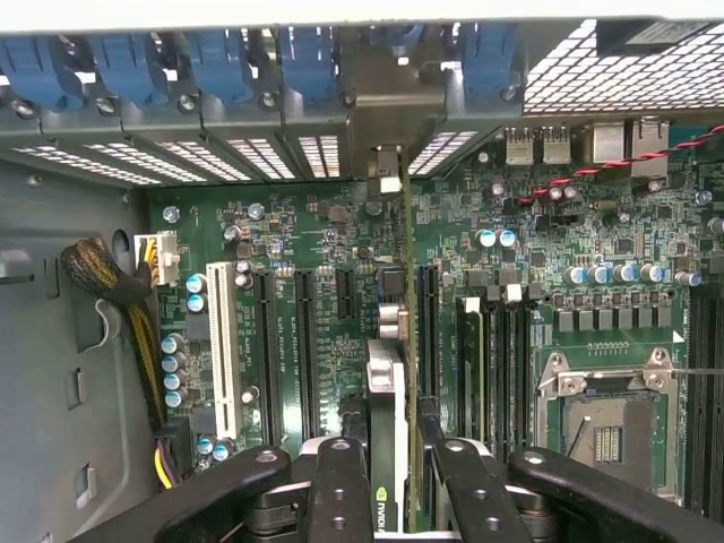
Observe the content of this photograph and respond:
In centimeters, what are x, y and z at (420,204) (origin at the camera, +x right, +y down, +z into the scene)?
(3.0, -3.7, 22.4)

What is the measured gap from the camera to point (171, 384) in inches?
8.61

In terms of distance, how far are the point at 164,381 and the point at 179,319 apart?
0.031 metres

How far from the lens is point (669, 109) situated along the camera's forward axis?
7.35 inches

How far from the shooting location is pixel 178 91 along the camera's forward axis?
11.0 centimetres

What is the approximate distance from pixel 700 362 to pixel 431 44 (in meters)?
0.226

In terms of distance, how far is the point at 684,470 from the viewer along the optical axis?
0.783 feet

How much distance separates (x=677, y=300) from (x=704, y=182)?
6.2 cm

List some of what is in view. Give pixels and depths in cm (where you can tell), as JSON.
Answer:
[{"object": "gpu", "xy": [387, 385]}, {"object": "green motherboard", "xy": [283, 227], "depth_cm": 22.3}, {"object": "CPU socket", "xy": [611, 423], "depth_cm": 23.4}]

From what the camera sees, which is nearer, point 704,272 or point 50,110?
point 50,110

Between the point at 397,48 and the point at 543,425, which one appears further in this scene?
the point at 543,425

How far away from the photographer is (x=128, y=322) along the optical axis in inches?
8.00

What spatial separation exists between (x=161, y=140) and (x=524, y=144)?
0.519 ft

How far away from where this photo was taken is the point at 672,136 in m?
0.216

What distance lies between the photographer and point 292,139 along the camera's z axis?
5.15 inches

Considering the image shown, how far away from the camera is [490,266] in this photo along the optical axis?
228 millimetres

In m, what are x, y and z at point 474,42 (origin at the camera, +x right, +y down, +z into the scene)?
(0.026, -0.054, 0.101)

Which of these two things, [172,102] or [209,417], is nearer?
[172,102]
